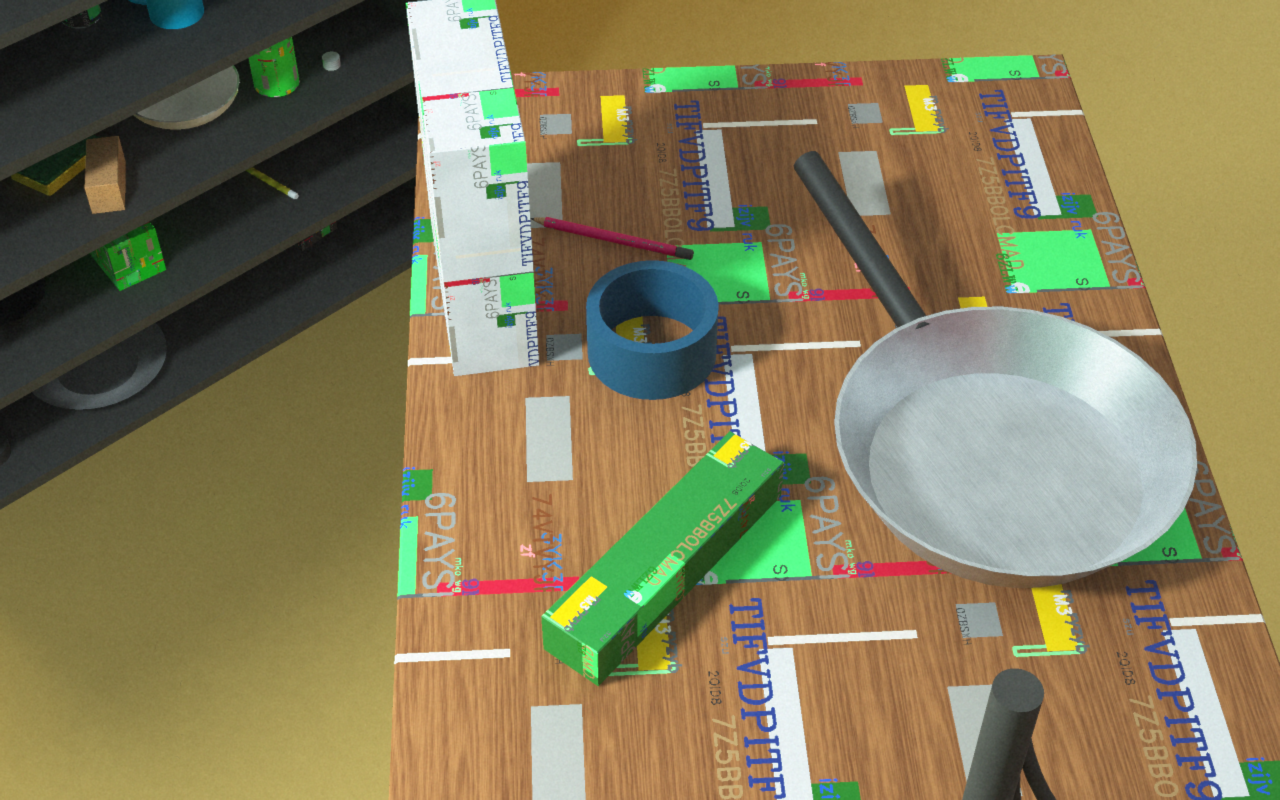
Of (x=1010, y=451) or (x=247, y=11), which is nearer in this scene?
(x=1010, y=451)

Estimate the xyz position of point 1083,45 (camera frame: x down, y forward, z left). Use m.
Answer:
(-0.613, 3.080, -0.767)

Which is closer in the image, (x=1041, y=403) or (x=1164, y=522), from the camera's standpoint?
(x=1164, y=522)

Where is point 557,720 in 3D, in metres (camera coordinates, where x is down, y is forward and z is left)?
(0.197, 1.093, 0.051)

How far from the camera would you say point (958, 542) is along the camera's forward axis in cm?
118.1

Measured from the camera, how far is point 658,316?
4.365ft

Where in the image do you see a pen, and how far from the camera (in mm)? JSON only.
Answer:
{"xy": [615, 237], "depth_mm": 1379}

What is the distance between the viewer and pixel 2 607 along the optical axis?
227.5 centimetres

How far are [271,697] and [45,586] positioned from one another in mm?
357

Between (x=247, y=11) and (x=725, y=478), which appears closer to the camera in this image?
(x=725, y=478)

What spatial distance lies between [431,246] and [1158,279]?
1.609 m

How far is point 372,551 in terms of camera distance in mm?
2336

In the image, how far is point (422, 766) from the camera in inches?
42.18

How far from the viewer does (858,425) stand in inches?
48.33

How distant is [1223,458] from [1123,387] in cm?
128.8

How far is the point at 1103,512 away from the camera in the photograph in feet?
3.933

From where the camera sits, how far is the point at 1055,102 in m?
1.504

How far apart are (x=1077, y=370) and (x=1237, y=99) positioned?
190.7 centimetres
